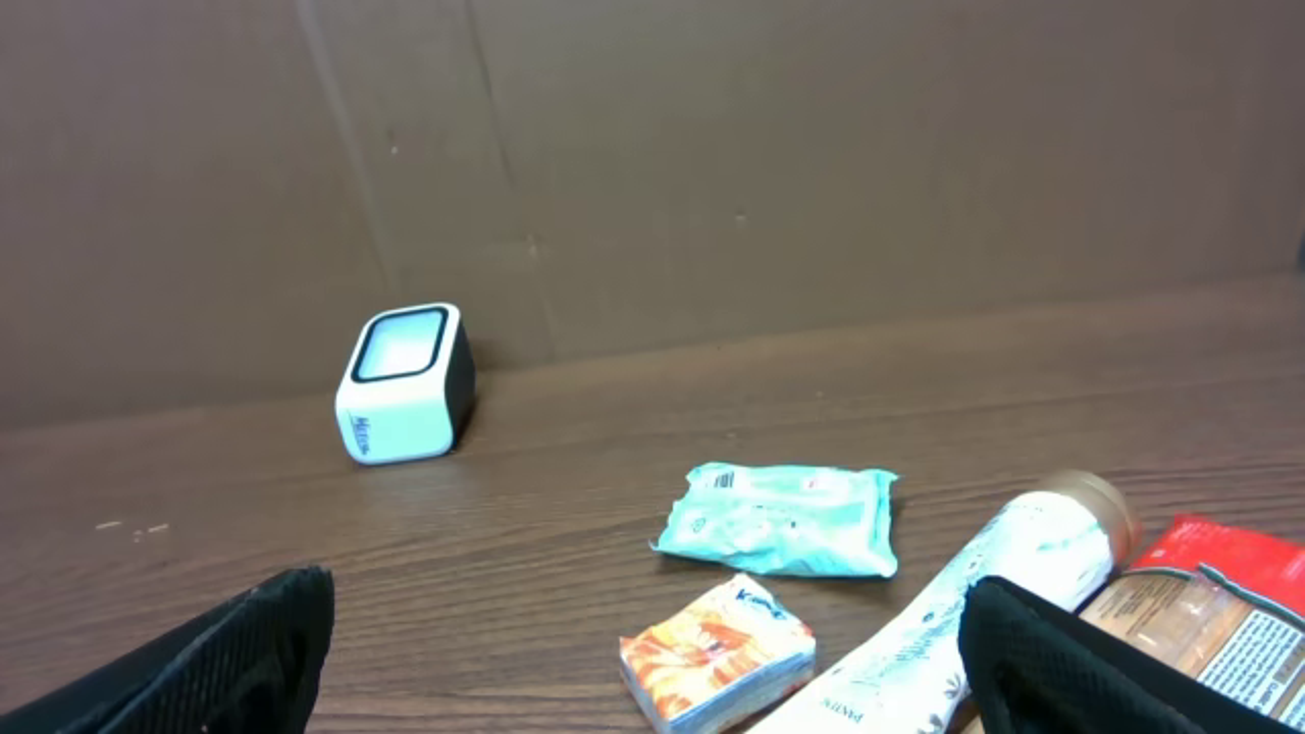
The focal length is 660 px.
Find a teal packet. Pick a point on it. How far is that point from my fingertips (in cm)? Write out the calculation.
Where the fingertips would meet: at (645, 607), depth ≈ 9.5 cm
Teal packet: at (779, 516), depth ≈ 35.4 cm
Forward = object depth - fingertip depth = 35.4 - 9.5 = 25.9 cm
Right of the fingertips ≈ 7.1 cm
Down from the fingertips ≈ 4.7 cm
Distance = sqrt(forward^2 + right^2 + down^2) = sqrt(25.9^2 + 7.1^2 + 4.7^2) = 27.3 cm
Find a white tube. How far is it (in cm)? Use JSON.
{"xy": [1020, 549], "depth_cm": 27.4}
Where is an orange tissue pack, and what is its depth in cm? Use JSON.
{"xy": [718, 653], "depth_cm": 27.7}
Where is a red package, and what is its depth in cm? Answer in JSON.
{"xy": [1224, 614], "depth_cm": 24.3}
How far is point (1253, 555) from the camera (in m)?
0.27
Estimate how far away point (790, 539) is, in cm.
34.1
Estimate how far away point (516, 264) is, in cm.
63.8
